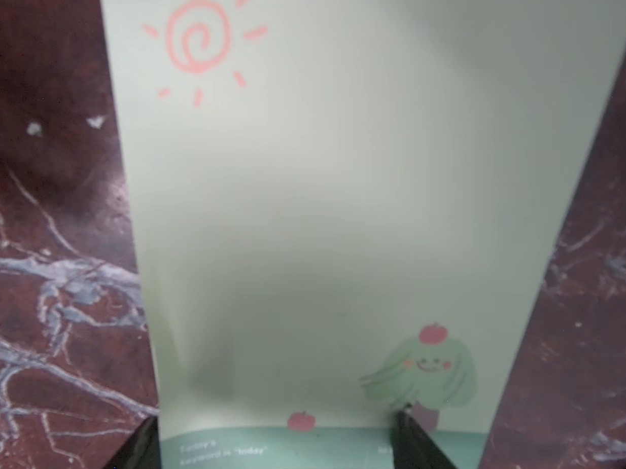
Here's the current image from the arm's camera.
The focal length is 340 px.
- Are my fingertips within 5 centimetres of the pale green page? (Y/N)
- N
